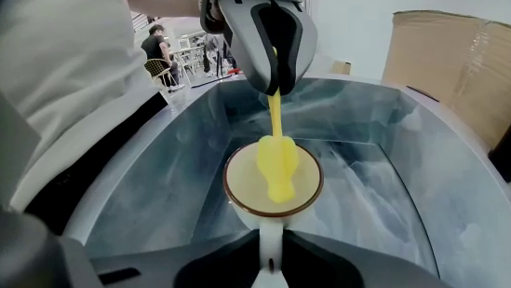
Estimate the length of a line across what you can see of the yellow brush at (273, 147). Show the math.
Real span ~ 3.3 cm
Edges: (259, 147), (296, 147)
Span in the image = 296 - 259 = 37 px
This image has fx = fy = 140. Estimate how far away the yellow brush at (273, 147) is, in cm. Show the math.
Distance from the camera = focal length * real span / span in the image = 140 * 3.3 / 37 = 12.5 cm
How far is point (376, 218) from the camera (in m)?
0.172
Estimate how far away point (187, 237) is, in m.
0.145
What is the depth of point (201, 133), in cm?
18.1
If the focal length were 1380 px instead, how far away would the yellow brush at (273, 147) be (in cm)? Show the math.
Distance from the camera = focal length * real span / span in the image = 1380 * 3.3 / 37 = 123.1 cm
